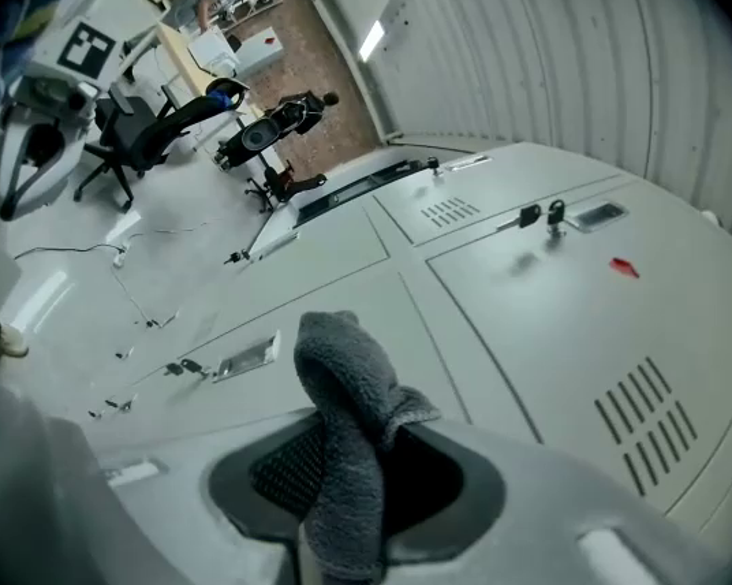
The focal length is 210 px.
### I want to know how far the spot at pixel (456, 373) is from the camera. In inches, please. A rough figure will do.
The spot at pixel (456, 373) sits about 5 inches away.

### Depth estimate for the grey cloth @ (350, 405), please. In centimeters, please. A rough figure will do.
Roughly 8 centimeters from the viewpoint.

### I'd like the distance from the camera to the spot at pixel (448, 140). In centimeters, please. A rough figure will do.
About 229 centimeters from the camera.

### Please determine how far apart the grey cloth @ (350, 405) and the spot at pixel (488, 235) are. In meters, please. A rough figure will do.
Around 0.21 meters.

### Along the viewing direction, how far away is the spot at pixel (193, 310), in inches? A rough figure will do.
The spot at pixel (193, 310) sits about 17 inches away.

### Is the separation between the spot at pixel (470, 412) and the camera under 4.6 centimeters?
No

